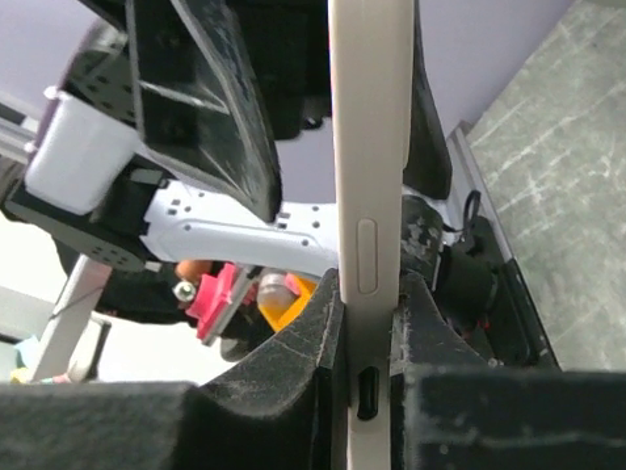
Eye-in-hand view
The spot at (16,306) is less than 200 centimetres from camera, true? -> no
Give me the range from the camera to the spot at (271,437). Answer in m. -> I'd say 0.053 metres.
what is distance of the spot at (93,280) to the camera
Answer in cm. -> 95.8 centimetres, roughly.
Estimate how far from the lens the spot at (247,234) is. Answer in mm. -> The camera is 494 millimetres from the spot at (247,234).
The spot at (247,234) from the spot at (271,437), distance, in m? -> 0.445 metres
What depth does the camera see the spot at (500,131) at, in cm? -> 64.6 centimetres, roughly.
